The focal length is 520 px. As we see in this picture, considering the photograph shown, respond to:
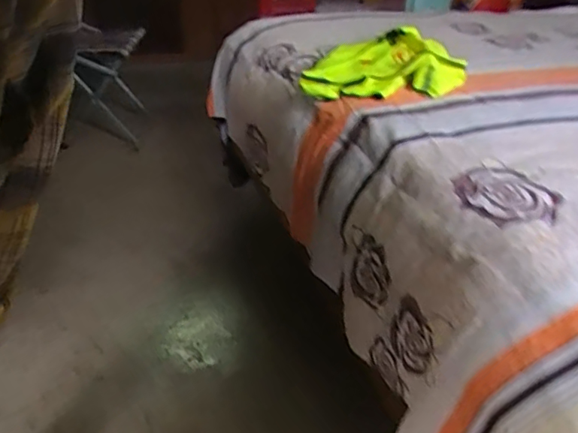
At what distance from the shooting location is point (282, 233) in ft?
5.911

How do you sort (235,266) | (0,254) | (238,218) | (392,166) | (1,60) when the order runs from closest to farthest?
(1,60), (0,254), (392,166), (235,266), (238,218)

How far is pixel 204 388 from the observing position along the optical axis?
1.220 metres

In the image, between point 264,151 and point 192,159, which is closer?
point 264,151

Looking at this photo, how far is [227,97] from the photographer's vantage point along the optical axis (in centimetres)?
161.7

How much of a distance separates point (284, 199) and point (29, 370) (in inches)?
27.69

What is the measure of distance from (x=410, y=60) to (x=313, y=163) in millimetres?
341

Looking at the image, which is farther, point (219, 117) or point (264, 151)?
point (219, 117)

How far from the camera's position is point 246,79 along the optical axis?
1463 millimetres

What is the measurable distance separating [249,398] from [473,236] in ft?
2.407

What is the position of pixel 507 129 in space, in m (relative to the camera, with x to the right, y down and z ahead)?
(0.373, -0.149, 0.887)

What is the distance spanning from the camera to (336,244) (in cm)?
98.4

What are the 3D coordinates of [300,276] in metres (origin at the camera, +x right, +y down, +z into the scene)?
(0.034, 0.182, 1.582)

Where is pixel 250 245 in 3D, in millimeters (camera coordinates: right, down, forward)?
(-134, 100, 1832)

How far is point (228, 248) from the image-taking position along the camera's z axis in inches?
72.42

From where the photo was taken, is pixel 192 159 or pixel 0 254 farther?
pixel 192 159

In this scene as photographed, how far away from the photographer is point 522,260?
61.3 cm

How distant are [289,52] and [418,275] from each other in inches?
33.38

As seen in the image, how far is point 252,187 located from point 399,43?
947 millimetres

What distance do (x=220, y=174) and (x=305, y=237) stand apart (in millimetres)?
1088

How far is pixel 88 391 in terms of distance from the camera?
1203mm

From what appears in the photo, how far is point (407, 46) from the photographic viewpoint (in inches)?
48.25

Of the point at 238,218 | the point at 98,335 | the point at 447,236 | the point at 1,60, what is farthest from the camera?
the point at 238,218
